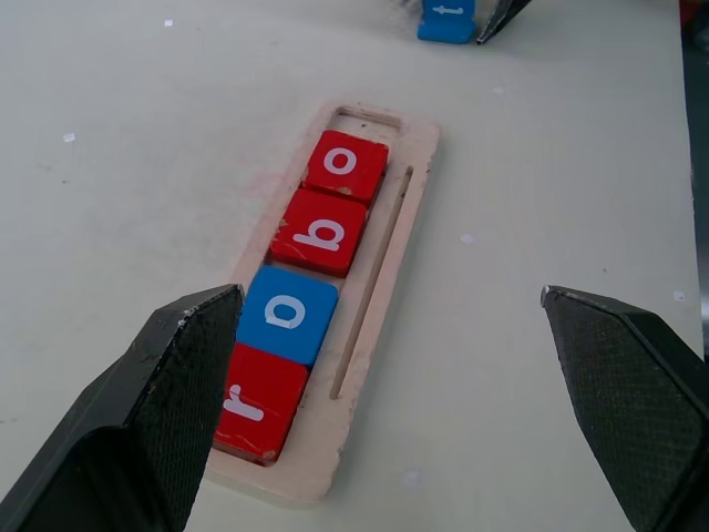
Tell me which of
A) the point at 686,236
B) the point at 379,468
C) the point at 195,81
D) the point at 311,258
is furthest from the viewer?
the point at 195,81

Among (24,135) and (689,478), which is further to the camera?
(24,135)

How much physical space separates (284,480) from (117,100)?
0.20 metres

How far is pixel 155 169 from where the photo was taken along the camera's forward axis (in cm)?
20.1

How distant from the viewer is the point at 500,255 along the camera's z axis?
7.25 inches

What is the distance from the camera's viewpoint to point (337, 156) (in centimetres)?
19.3

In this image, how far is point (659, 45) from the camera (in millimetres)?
257

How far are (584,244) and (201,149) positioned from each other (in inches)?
7.07

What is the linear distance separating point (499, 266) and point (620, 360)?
0.361 ft

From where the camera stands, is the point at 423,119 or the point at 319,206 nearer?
the point at 319,206

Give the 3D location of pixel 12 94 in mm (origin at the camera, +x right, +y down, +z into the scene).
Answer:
(-170, -86, 214)

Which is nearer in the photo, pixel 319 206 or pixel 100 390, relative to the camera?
pixel 100 390

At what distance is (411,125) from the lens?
0.21 m

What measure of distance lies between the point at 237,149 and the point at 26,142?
3.89 inches

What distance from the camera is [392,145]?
0.21 metres

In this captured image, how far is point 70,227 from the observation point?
0.18 metres

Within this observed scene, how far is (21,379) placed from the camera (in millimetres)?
153

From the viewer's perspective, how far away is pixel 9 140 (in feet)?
0.66

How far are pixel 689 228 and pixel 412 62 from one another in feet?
0.52

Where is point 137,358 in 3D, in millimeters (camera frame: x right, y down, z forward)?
(-33, 14, 67)

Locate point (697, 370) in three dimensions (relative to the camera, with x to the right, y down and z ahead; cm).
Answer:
(5.0, 1.5, 6.3)

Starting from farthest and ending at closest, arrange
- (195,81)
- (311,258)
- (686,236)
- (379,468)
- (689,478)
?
(195,81), (686,236), (311,258), (379,468), (689,478)

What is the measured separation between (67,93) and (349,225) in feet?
0.54
